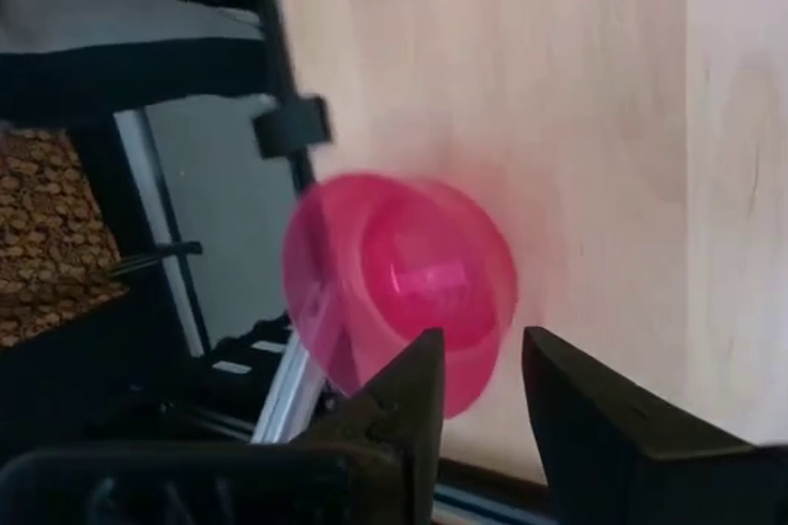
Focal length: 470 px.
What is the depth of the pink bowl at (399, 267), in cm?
23.9
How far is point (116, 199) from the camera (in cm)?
138.4
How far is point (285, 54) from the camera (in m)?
0.261
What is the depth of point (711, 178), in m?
0.169
